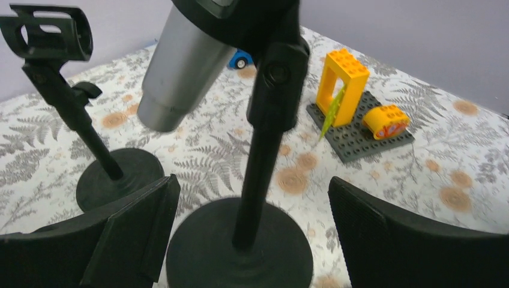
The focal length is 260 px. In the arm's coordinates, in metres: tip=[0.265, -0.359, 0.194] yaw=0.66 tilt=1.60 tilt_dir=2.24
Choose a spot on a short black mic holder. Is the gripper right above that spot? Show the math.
Short black mic holder: pixel (124, 169)
Going straight down, the gripper lands at: (251, 179)
Error right in the image ~ -0.172 m
Error up in the image ~ 0.121 m
Image right, in the arm's axes = (cos(yaw), sin(yaw)) = (cos(0.66), sin(0.66)) = (0.790, 0.613)
Image up, in the arm's axes = (-sin(yaw), cos(yaw)) = (-0.613, 0.790)
Move = error right * image right + error up * image up = -0.172 * (0.790, 0.613) + 0.121 * (-0.613, 0.790) = (-0.210, -0.010) m
New position = tip + move = (0.265, -0.359) + (-0.210, -0.010) = (0.055, -0.369) m
Distance to move = sqrt((-0.210)**2 + (-0.010)**2) = 0.210 m
Lined up (within 0.02 m)? 0.210 >= 0.02, so no
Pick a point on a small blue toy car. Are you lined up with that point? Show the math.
Small blue toy car: pixel (240, 60)
Going straight down, the gripper lands at: (251, 179)
Error right in the image ~ -0.026 m
Error up in the image ~ 0.391 m
Image right, in the arm's axes = (cos(yaw), sin(yaw)) = (cos(0.66), sin(0.66)) = (0.790, 0.613)
Image up, in the arm's axes = (-sin(yaw), cos(yaw)) = (-0.613, 0.790)
Move = error right * image right + error up * image up = -0.026 * (0.790, 0.613) + 0.391 * (-0.613, 0.790) = (-0.260, 0.293) m
New position = tip + move = (0.265, -0.359) + (-0.260, 0.293) = (0.005, -0.066) m
Distance to move = sqrt((-0.260)**2 + 0.293**2) = 0.392 m
Lined up (within 0.02 m)? 0.392 >= 0.02, so no
